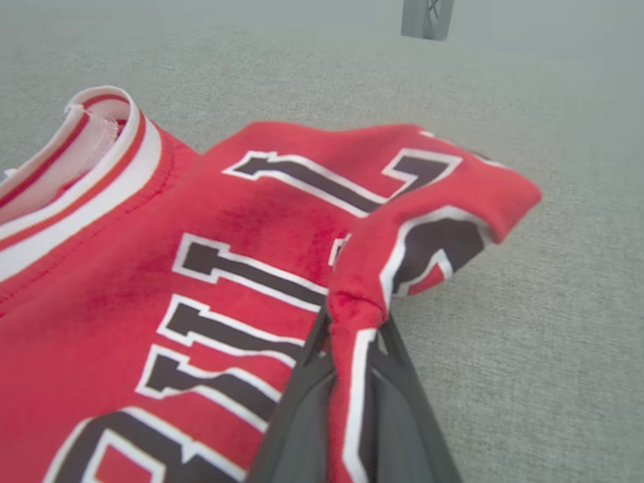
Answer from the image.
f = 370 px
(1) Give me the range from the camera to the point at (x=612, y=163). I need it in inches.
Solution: I'd estimate 6.9 inches.
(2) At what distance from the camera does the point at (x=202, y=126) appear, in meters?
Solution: I'd say 0.214 meters.
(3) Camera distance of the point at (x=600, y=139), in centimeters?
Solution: It's 19.0 centimeters away.
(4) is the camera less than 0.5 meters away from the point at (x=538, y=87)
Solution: Yes.
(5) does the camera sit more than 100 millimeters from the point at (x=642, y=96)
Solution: Yes.
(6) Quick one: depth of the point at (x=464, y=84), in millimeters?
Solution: It's roughly 233 millimeters from the lens.
